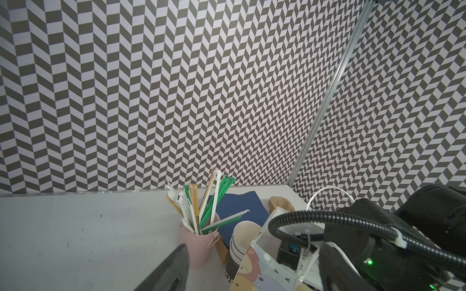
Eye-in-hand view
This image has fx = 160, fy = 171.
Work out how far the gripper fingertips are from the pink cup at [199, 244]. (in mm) 355 mm.
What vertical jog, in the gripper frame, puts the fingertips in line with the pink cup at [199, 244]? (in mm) 270 mm down.
